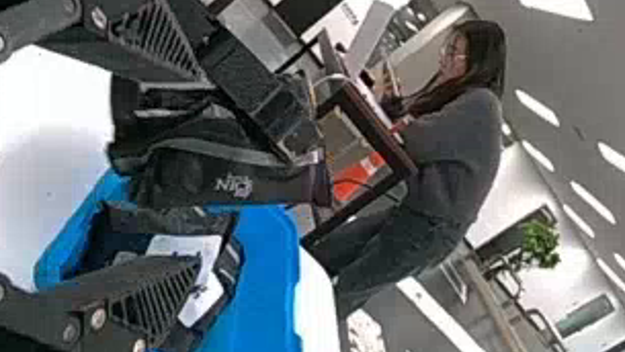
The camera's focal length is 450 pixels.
> Is the point at (406, 148) nearer to the point the photo was taken from than the point at (605, 93)? Answer yes or no.
yes
> At what distance from the camera does the point at (585, 330) appear? Reply in plain English.
Along the camera's viewing axis, the point at (585, 330) is 22.4 feet out.
> Need the closer of the point at (11, 103) and the point at (298, 324) to the camera. Reply in plain English.
For the point at (11, 103) versus the point at (298, 324), closer to the camera is the point at (11, 103).
> Work out how far the point at (394, 256) is from the camera's viewpoint. Reply in plain English.
In this image, the depth of the point at (394, 256) is roughly 5.1 feet.
> Find the distance between the point at (216, 346) and the camera. Reply in plain English.
From the viewpoint of this photo, the point at (216, 346) is 1.5 feet away.
